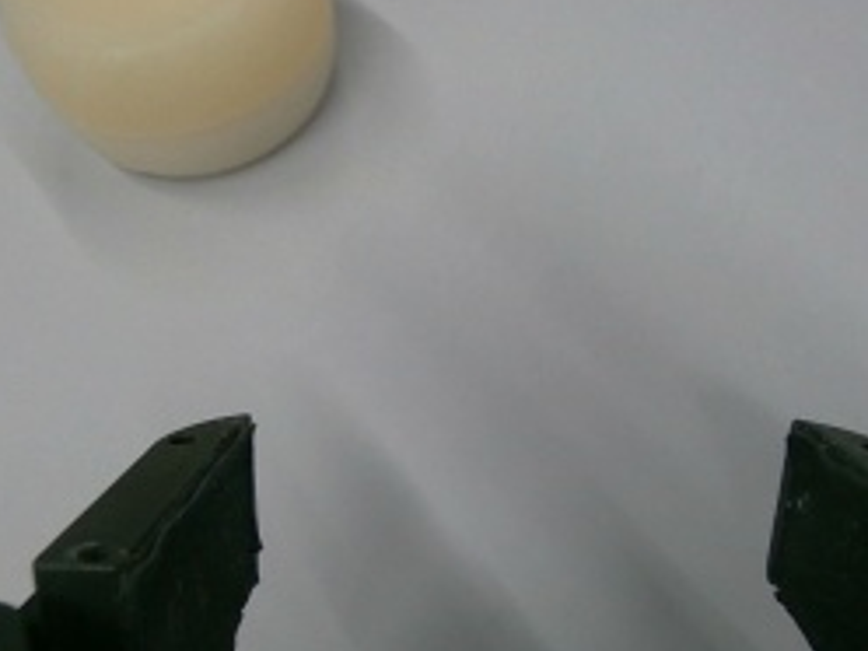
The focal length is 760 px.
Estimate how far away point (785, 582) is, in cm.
9.5
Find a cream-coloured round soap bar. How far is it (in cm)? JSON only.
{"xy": [180, 71], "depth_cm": 14.0}
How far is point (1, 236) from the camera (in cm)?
16.7
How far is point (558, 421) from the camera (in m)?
0.140
